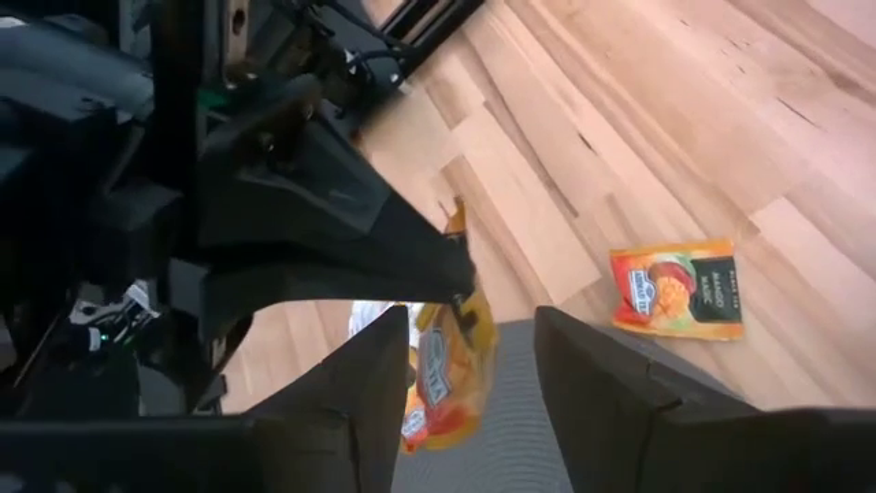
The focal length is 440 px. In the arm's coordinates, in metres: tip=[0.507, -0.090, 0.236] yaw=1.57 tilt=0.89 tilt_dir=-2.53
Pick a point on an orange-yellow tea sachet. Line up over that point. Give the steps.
Orange-yellow tea sachet: pixel (676, 281)
Spot straight below the gripper: (656, 371)
Offset right in the image ≈ 0.022 m
Offset up in the image ≈ 0.058 m
Image right, in the arm's axes = (cos(yaw), sin(yaw)) = (cos(1.57), sin(1.57)) = (0.001, 1.000)
Image up, in the arm's axes = (-sin(yaw), cos(yaw)) = (-1.000, 0.001)
Move = offset right × image right + offset up × image up = 0.022 × (0.001, 1.000) + 0.058 × (-1.000, 0.001) = (-0.058, 0.022) m
Goal = tip + move = (0.507, -0.090) + (-0.058, 0.022) = (0.449, -0.068) m
Length of the move = √((-0.058)² + 0.022²) = 0.062 m
Lined up before the move (within 0.02 m)? 0.062 ≥ 0.02, so no
